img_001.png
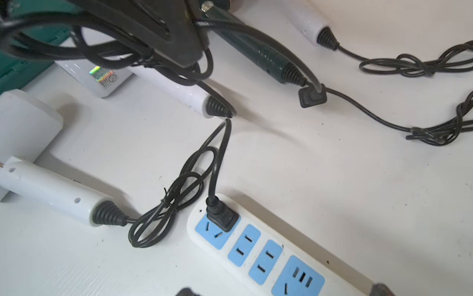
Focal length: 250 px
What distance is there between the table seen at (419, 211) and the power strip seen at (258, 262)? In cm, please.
16.6 centimetres

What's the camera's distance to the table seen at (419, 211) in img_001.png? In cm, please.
22.3 centimetres

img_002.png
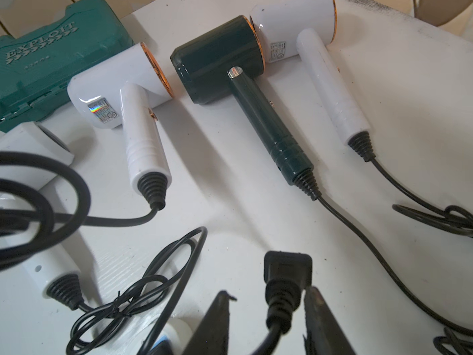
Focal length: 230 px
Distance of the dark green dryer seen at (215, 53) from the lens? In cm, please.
28.0 centimetres

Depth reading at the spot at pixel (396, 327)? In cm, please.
17.3 centimetres

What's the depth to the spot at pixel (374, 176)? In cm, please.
23.0 centimetres

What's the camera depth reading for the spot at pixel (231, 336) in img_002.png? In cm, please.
20.2 centimetres

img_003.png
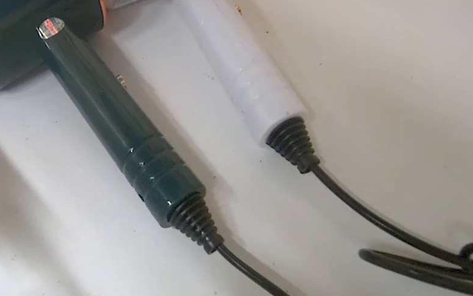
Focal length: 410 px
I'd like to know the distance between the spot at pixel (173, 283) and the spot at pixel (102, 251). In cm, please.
4.5 centimetres

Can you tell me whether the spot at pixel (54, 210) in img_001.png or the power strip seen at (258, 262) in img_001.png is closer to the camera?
The power strip seen at (258, 262) in img_001.png

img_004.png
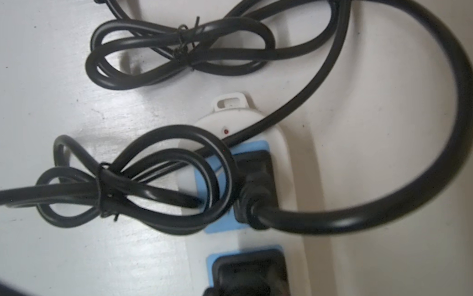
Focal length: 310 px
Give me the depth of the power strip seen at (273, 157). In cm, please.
12.8 centimetres

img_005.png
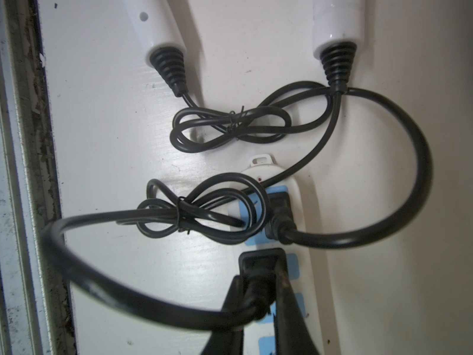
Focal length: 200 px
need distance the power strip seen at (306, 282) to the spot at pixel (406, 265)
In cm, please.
8.4 centimetres

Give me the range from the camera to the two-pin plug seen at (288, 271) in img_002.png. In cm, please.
10.4 centimetres

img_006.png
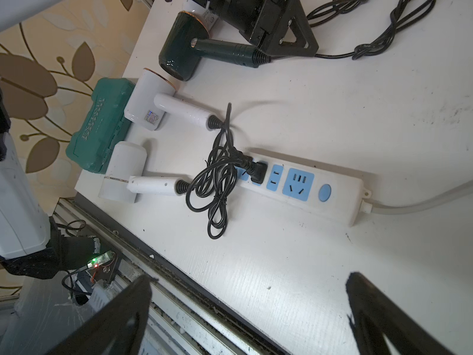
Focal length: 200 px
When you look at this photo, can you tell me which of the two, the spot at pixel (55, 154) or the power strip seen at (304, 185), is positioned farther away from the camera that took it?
The spot at pixel (55, 154)

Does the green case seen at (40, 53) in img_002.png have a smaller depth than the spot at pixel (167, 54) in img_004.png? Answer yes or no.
No

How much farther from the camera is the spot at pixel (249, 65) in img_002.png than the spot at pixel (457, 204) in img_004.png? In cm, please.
13.8 centimetres

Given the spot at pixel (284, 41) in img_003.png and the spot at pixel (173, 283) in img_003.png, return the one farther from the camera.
The spot at pixel (284, 41) in img_003.png

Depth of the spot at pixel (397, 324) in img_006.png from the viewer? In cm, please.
6.5 centimetres

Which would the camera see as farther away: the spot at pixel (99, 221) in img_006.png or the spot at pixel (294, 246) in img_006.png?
The spot at pixel (99, 221) in img_006.png

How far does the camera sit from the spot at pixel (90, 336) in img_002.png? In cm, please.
23.1 centimetres

